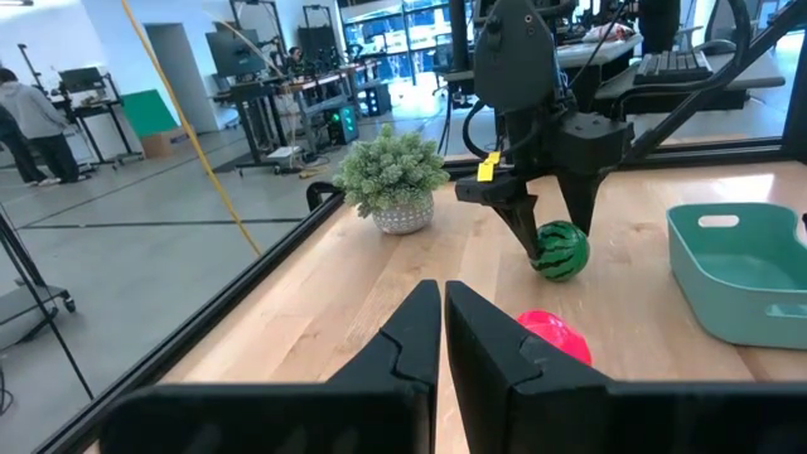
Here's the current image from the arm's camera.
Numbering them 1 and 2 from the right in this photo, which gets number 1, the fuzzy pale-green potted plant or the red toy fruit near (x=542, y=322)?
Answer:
the red toy fruit
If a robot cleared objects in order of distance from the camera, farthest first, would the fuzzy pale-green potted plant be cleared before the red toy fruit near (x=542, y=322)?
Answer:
yes
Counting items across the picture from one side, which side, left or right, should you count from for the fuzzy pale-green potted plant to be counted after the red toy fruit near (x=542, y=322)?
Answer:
right
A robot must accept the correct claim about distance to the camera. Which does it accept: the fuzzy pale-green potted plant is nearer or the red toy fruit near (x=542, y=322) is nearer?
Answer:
the red toy fruit is nearer
